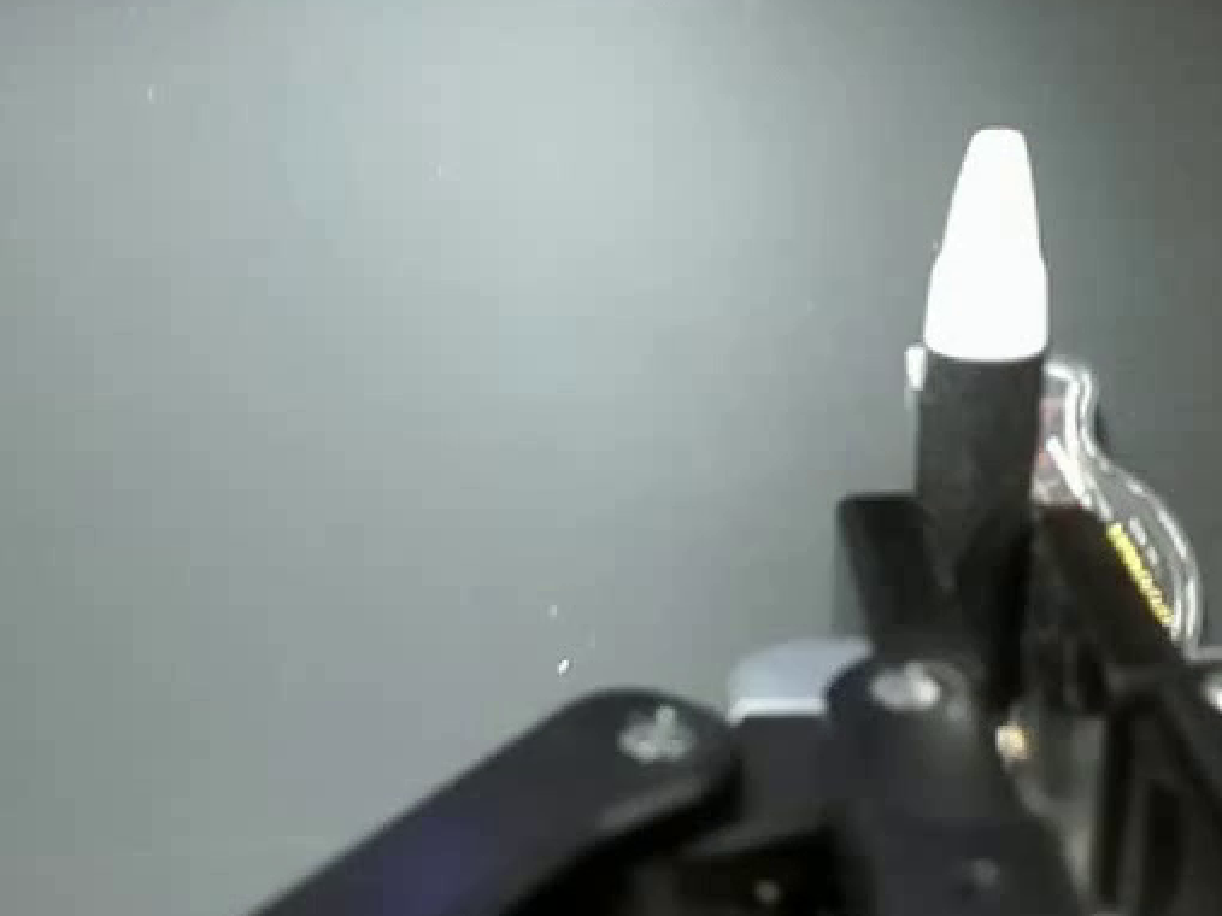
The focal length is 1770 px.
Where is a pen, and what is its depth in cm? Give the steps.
Location: (991, 276)
Edges: (914, 404), (1039, 414)
Span in the image = √((1039 − 914)² + (414 − 404)²) = 125 px
True span ≈ 1.2 cm
Depth = focal length × true span ÷ span in the image = 1770 × 1.2 ÷ 125 = 17.0 cm
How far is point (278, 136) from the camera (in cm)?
44.6
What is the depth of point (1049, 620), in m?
0.15
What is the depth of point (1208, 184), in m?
0.41
